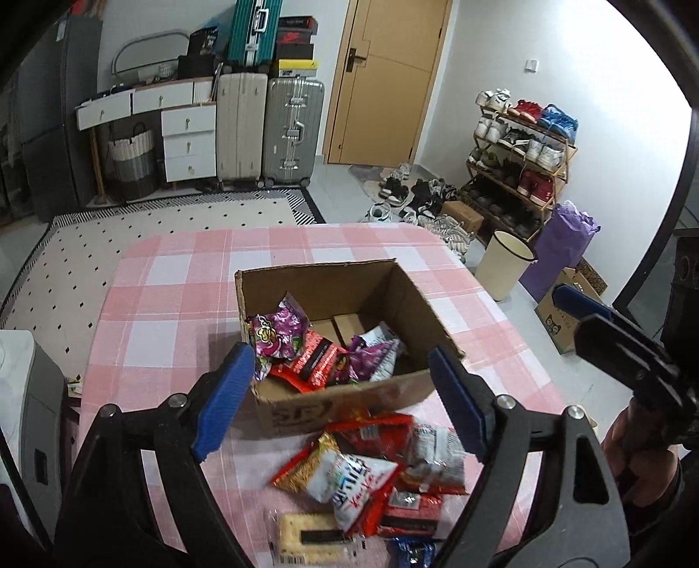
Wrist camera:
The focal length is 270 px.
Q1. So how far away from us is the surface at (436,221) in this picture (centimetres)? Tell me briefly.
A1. The surface at (436,221) sits 164.4 centimetres from the camera.

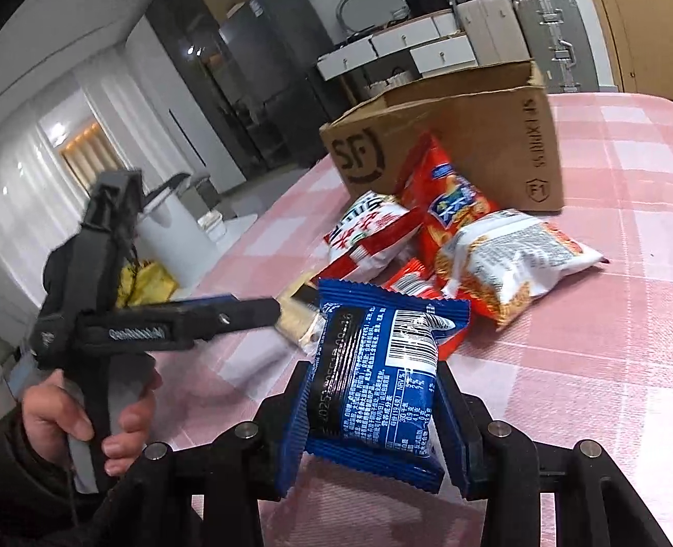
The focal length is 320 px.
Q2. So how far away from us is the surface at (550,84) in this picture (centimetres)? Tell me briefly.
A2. The surface at (550,84) sits 121.0 centimetres from the camera.

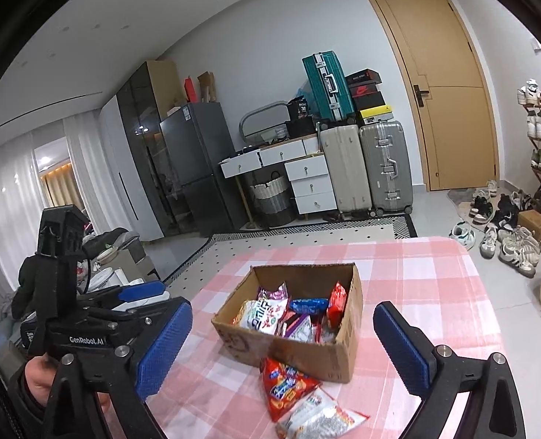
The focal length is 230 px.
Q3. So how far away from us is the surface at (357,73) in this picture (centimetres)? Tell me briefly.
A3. The surface at (357,73) sits 157.0 centimetres from the camera.

